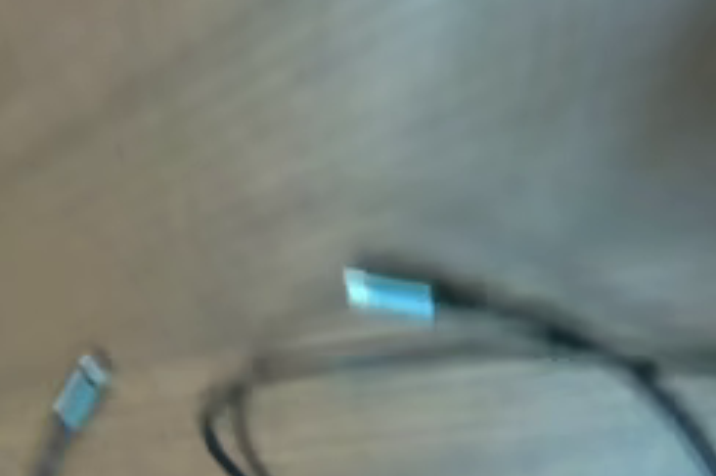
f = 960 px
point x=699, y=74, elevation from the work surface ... 0.00 m
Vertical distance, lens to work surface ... 0.29 m
